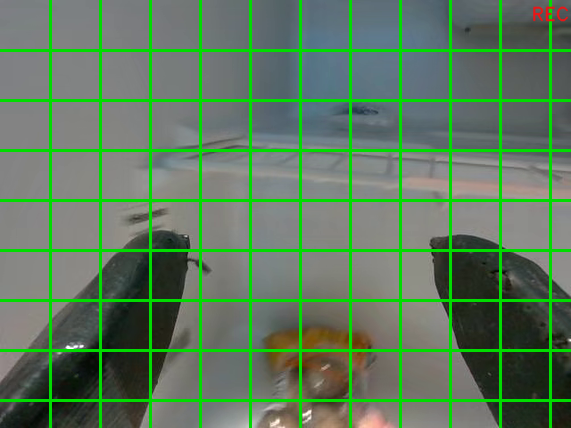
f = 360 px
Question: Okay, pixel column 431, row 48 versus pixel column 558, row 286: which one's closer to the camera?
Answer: pixel column 558, row 286

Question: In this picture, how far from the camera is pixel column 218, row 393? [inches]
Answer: 11.1

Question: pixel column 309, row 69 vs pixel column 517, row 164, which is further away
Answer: pixel column 309, row 69

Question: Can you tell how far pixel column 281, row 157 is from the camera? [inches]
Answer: 9.9

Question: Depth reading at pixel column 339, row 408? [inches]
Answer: 9.3

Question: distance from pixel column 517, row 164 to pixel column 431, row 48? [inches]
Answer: 7.5

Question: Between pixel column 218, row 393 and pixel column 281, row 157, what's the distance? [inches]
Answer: 7.4

